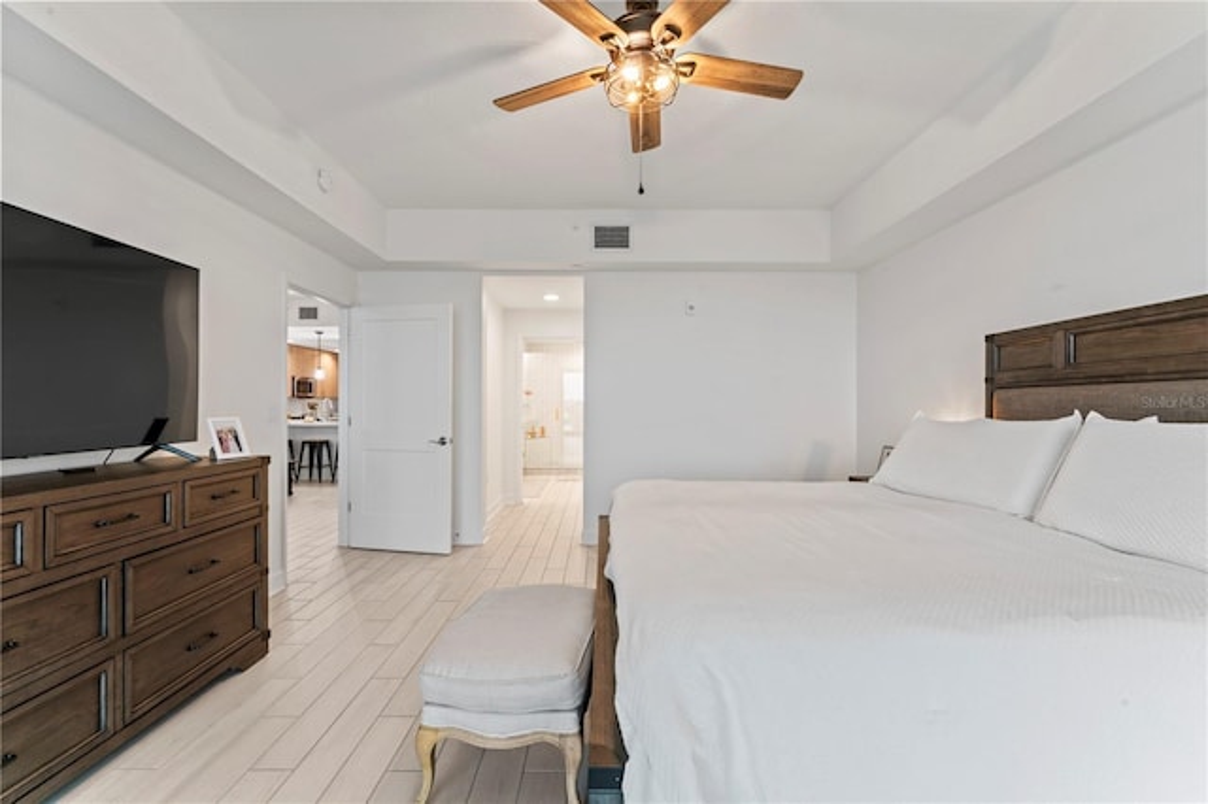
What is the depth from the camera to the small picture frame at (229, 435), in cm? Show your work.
Edge pixels: (208, 419), (251, 454)
True span across the line of sight ≈ 27.1 cm
Apparent span = √((251 - 208)² + (454 - 419)²) = 55 px
Focal length ≈ 540 px
Depth = focal length × true span / apparent span = 540 × 27.1 / 55 = 266.1 cm
